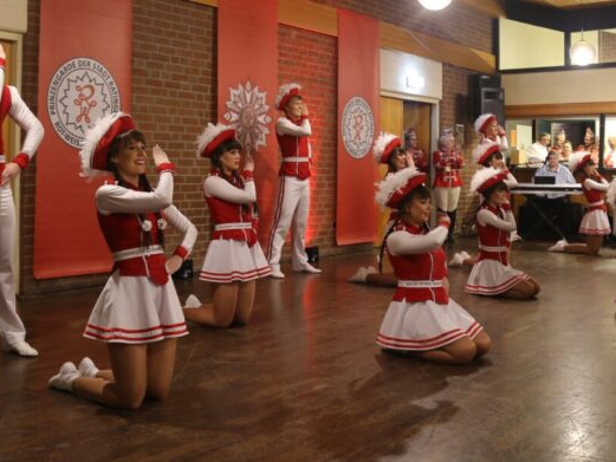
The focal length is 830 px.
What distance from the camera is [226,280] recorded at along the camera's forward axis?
5.11m

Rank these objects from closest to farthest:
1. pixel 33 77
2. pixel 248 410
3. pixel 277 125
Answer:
1. pixel 248 410
2. pixel 33 77
3. pixel 277 125

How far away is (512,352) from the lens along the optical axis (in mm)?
4565

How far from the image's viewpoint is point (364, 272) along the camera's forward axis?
7255 millimetres

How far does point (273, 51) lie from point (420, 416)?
19.0ft

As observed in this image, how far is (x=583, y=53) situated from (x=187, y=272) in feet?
26.0

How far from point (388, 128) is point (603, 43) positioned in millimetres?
4784

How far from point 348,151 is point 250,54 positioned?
2.03 m

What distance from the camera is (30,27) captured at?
6253 millimetres

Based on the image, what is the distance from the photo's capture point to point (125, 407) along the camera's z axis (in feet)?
11.1

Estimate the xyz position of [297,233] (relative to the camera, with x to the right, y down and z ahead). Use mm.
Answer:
(-104, 23, 8094)

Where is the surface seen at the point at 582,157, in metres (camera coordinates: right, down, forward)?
(3.16, -0.85, 9.56)

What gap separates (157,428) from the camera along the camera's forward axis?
3177 mm

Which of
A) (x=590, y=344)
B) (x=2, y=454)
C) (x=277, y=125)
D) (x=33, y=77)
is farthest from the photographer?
(x=277, y=125)

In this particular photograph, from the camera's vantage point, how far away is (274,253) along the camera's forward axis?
7.80m

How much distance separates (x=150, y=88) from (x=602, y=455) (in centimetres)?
534

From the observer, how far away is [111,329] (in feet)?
10.8

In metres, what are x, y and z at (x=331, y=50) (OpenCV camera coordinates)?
(0.27, -2.07, 9.50)

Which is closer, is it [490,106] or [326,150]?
[326,150]

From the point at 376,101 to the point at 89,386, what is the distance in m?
7.25

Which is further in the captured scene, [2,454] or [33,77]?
[33,77]

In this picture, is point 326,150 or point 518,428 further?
point 326,150

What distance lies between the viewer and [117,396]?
338 cm
